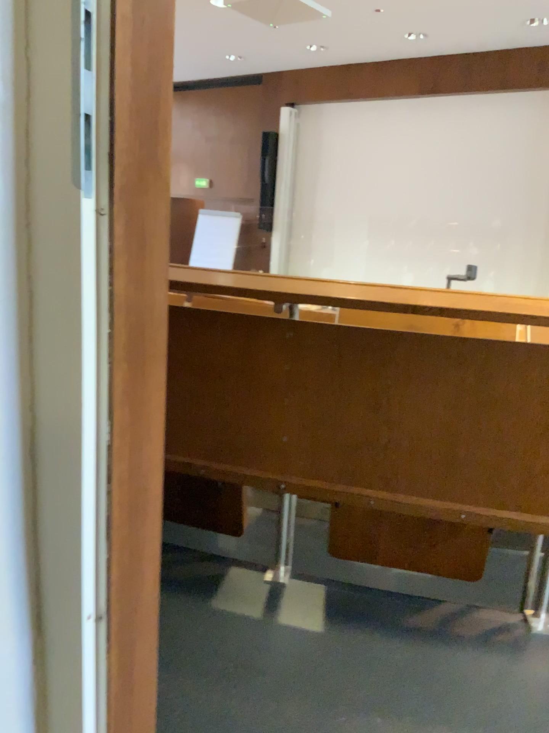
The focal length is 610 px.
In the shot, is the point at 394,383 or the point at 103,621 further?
the point at 394,383

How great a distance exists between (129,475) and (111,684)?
9.0 inches

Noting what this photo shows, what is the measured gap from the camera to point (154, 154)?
1.83 feet

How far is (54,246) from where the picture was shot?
51 cm

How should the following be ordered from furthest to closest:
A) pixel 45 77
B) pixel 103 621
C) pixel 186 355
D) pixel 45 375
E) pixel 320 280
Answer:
pixel 186 355 → pixel 320 280 → pixel 103 621 → pixel 45 375 → pixel 45 77

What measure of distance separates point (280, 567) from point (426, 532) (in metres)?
0.39

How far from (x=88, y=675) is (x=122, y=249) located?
16.5 inches

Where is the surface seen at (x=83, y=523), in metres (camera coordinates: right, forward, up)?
(-0.17, 0.56, -0.15)

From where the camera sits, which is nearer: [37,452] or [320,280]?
[37,452]

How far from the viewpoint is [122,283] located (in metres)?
0.55

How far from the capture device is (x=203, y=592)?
1.50 m

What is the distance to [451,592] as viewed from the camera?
198cm

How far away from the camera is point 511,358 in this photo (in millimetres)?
1326

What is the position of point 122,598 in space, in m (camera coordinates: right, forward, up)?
(-0.16, 0.63, -0.25)

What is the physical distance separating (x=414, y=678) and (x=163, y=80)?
1.23m

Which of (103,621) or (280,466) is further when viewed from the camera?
(280,466)

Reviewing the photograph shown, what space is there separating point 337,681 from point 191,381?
0.75 metres

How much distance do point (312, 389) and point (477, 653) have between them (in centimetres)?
69

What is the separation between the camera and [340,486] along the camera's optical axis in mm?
1497

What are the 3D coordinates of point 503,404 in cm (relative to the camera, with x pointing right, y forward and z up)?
(51, 136, -10)

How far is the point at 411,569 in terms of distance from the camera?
5.53ft

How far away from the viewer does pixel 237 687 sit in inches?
47.2

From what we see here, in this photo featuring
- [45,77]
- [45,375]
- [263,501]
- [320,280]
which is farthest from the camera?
[263,501]
